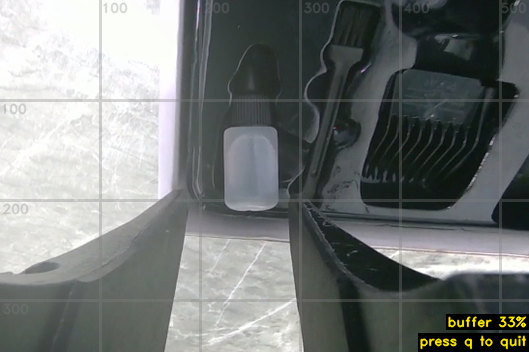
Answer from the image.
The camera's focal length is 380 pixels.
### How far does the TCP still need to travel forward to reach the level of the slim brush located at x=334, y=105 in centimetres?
2.0 cm.

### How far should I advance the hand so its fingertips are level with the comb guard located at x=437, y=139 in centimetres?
1.9 cm.

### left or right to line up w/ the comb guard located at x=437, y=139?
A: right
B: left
A

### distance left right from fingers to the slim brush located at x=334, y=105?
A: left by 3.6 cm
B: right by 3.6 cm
B

